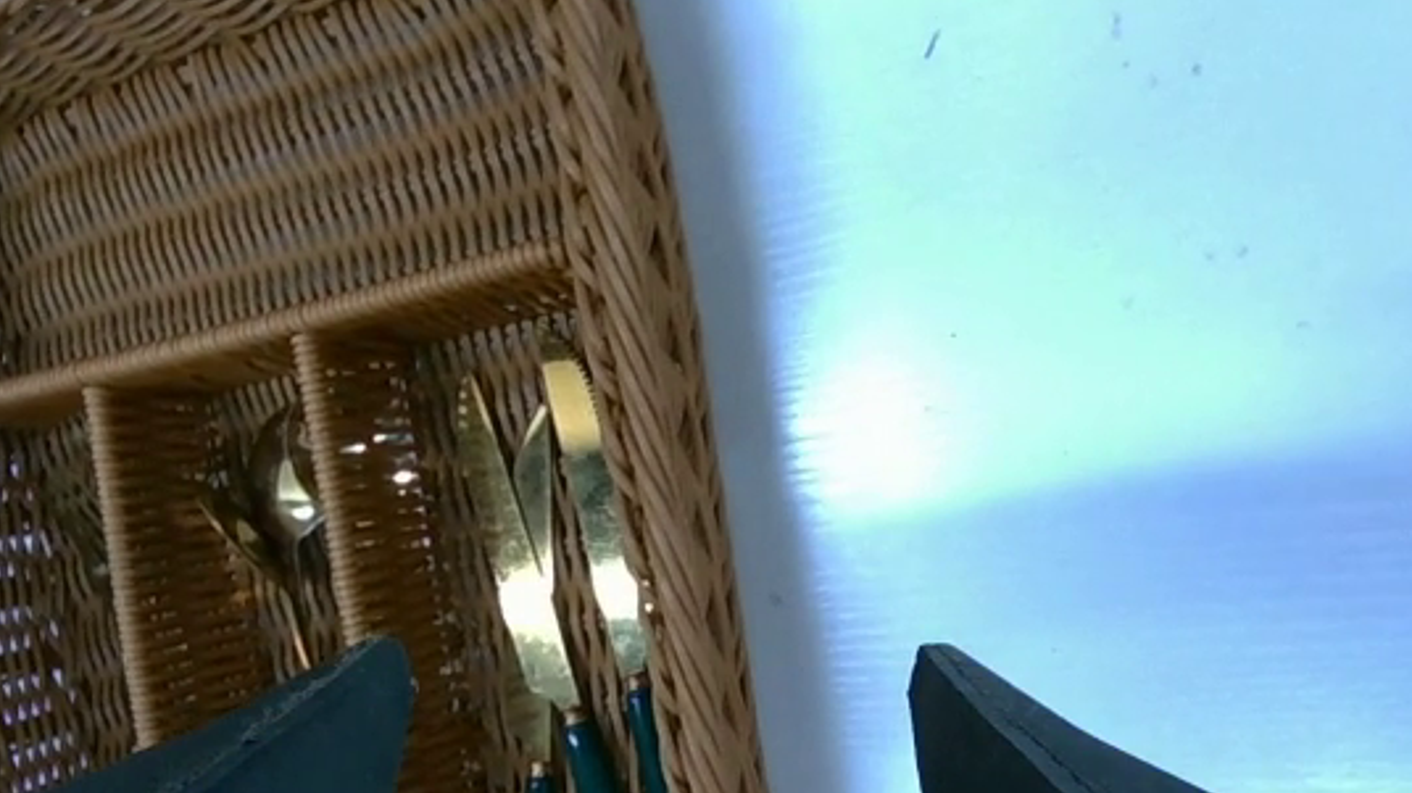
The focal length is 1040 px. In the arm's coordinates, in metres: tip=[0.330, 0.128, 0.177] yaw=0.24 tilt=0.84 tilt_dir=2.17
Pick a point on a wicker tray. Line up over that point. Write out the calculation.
Wicker tray: pixel (183, 172)
Where the gripper would land: (884, 550)
Gap right in the picture ≈ -0.244 m
Gap up in the picture ≈ 0.125 m
Picture right, in the arm's axes = (cos(yaw), sin(yaw)) = (cos(0.24), sin(0.24)) = (0.971, 0.238)
Picture up, in the arm's axes = (-sin(yaw), cos(yaw)) = (-0.238, 0.971)
Move = gap right × picture right + gap up × picture up = -0.244 × (0.971, 0.238) + 0.125 × (-0.238, 0.971) = (-0.267, 0.063) m
Target = tip + move = (0.330, 0.128) + (-0.267, 0.063) = (0.063, 0.191) m
Length of the move = √((-0.267)² + 0.063²) = 0.274 m
Lined up before moving (within 0.02 m)? 0.274 ≥ 0.02, so no
